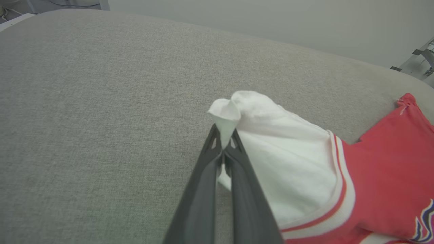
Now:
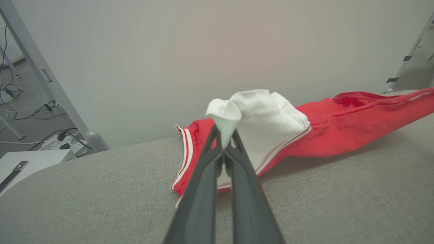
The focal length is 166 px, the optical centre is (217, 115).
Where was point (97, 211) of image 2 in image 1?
[122, 30]
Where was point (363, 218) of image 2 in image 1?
[315, 92]
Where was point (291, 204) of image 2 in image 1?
[267, 70]
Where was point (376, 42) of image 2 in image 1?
[399, 18]
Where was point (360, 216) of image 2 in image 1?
[313, 91]
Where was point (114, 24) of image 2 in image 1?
out of view
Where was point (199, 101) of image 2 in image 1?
[218, 14]
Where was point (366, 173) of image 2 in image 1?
[332, 79]
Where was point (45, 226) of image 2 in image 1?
[80, 28]
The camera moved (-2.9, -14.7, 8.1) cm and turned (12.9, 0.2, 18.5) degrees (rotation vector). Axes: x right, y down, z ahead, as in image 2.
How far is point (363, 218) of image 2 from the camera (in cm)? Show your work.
In image 1: (315, 92)
Lens distortion: too large to triangulate
Depth by eye: about 18.5 cm
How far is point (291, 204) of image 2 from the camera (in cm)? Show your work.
In image 1: (267, 70)
Lens distortion: small
Without the rotation = (267, 70) rotated by (-12.9, -0.2, -18.5) degrees = (254, 95)
Shift in y = 95 - 204 = -109 px
Pixels from centre = 95 - 115 = -20 px
Depth = (focal length * move down - pixels from centre * move ahead) / shift = (166 * (-14.7) - (-20) * 8.1) / (-109) = (-2440.2 - (-162)) / (-109) = -2278.2 / (-109) = 20.9 cm
